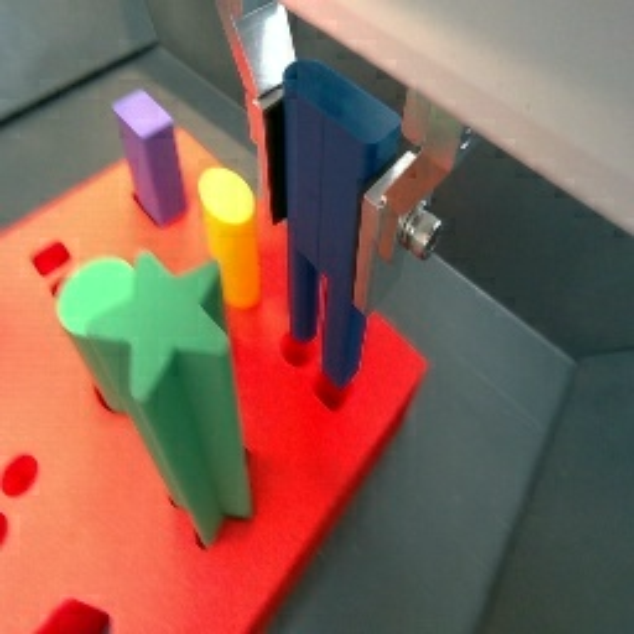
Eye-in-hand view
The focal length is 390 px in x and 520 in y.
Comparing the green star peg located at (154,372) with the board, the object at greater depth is the board.
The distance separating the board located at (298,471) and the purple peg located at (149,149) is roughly 15 cm.
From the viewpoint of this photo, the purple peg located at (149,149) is 22 cm away.
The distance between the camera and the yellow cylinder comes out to 19 cm.
